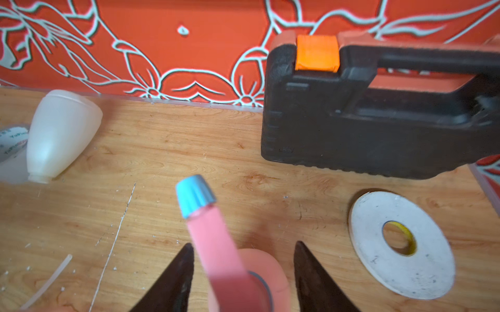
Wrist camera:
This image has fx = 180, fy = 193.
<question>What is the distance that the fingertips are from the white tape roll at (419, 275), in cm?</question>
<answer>approximately 26.0 cm</answer>
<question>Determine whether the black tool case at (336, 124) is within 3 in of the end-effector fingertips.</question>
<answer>no</answer>
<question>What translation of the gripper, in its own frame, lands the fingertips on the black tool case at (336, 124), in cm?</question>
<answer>right 9.9 cm, then up 2.8 cm, then forward 12.3 cm</answer>
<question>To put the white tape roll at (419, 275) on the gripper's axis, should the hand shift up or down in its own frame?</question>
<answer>down</answer>
